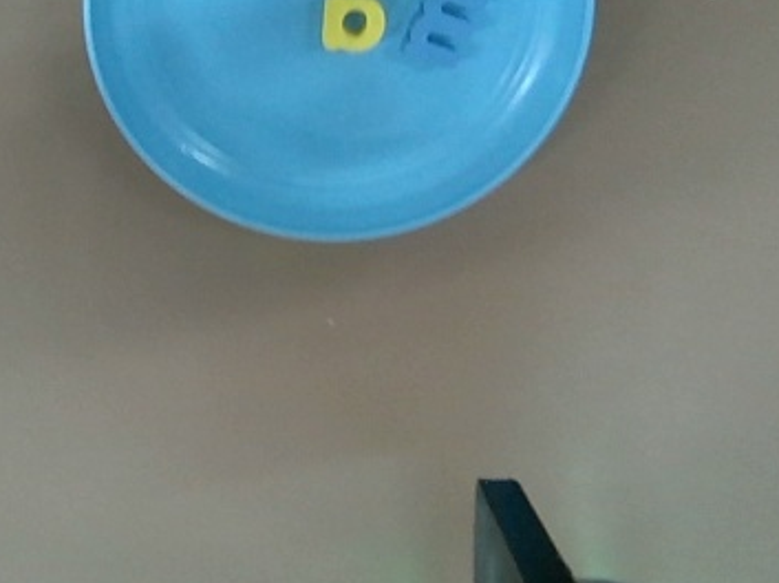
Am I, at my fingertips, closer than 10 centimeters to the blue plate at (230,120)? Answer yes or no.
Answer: no
